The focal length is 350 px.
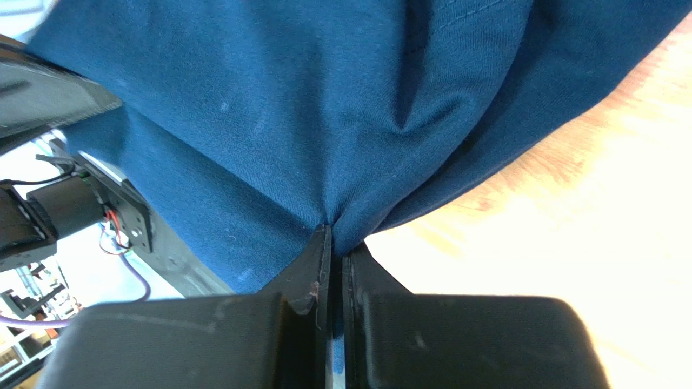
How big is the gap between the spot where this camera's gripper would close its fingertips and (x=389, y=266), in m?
0.080

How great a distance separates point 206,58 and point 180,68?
0.045 feet

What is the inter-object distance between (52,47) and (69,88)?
1.9cm

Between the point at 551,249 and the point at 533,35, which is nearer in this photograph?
the point at 533,35

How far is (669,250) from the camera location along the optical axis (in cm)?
13.2

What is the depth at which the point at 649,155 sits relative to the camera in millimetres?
123

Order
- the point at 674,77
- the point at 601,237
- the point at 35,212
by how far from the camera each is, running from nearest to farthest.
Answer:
the point at 674,77 → the point at 601,237 → the point at 35,212

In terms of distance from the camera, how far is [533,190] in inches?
5.92

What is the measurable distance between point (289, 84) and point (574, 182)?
12.3 cm

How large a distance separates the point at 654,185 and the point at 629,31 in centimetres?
5.6

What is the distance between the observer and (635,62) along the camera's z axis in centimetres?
11.1

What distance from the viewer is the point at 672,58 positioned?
0.109 m

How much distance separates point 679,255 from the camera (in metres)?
0.131

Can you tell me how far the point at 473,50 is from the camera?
12.0cm

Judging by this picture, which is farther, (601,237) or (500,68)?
(601,237)

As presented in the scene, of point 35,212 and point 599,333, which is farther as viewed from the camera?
point 35,212

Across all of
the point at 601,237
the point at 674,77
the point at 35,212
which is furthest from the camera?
the point at 35,212

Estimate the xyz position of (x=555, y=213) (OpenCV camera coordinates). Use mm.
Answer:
(92, 9, 149)

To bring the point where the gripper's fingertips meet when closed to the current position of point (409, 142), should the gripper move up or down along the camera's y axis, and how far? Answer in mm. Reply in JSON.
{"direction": "up", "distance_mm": 36}

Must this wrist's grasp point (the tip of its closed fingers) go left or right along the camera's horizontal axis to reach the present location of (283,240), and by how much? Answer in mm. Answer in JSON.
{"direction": "left", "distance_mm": 24}

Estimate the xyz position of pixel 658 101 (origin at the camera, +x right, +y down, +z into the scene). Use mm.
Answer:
(106, -31, 115)

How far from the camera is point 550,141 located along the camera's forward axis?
13.9 centimetres

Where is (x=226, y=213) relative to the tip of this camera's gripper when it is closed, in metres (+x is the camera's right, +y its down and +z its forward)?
(-0.052, -0.008, 0.009)

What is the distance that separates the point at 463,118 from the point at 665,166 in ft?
0.241

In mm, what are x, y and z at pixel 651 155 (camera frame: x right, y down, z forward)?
(110, -13, 122)

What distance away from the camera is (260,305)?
0.034 meters

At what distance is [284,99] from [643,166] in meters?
0.138
